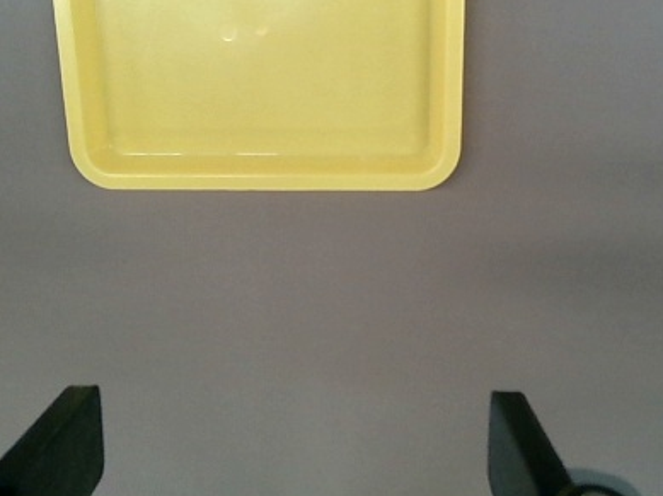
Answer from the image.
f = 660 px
Compute the lateral displacement of the yellow tray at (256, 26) from the center of the fingertips. Answer in inches.
Answer: left 2.4
Would the gripper still be short of the yellow tray after advancing 8 inches in the direction it points? Answer yes or no.
Answer: Yes.
Up or down in my own frame, to aim at the yellow tray?
Answer: up
